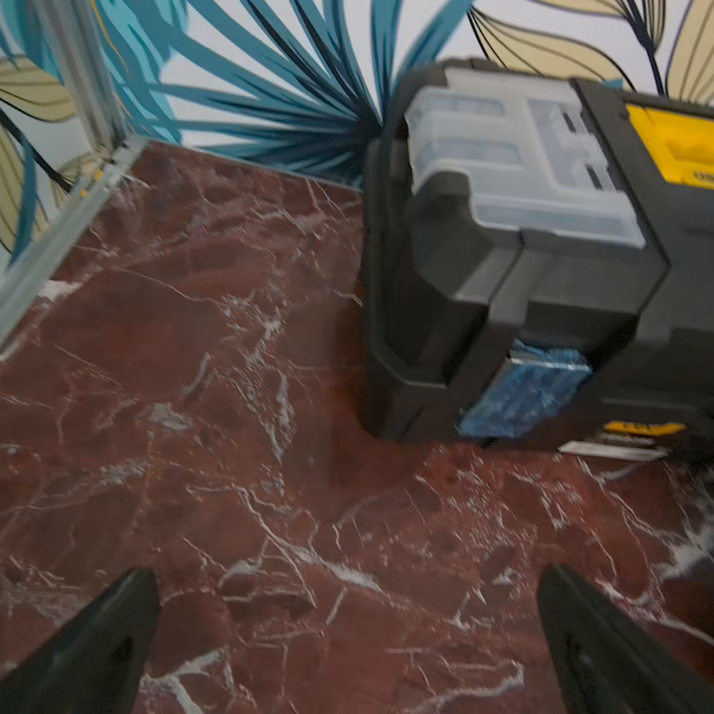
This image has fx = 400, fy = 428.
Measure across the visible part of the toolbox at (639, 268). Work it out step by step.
Real size ≈ 20.0 cm
Edge pixels: (631, 423), (650, 95)
Size in pixels = √((650 − 631)² + (423 − 95)²) = 329 px
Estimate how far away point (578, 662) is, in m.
0.081
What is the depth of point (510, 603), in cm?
26.8
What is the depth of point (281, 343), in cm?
34.2
